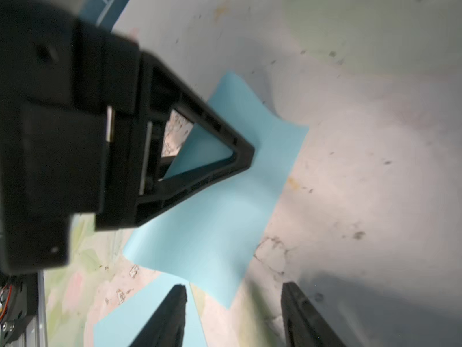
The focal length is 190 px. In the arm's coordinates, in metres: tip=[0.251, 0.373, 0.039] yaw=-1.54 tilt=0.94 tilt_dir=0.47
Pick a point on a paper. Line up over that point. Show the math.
Paper: pixel (219, 222)
Where the gripper would land: (251, 285)
Error right in the image ≈ -0.016 m
Error up in the image ≈ 0.035 m
Image right, in the arm's axes = (cos(yaw), sin(yaw)) = (cos(-1.54), sin(-1.54)) = (0.031, -1.000)
Image up, in the arm's axes = (-sin(yaw), cos(yaw)) = (1.000, 0.031)
Move = error right * image right + error up * image up = -0.016 * (0.031, -1.000) + 0.035 * (1.000, 0.031) = (0.035, 0.017) m
New position = tip + move = (0.251, 0.373) + (0.035, 0.017) = (0.286, 0.390) m
Distance to move = sqrt(0.035^2 + 0.017^2) = 0.039 m
Lined up before the move (within 0.02 m)? 0.039 >= 0.02, so no
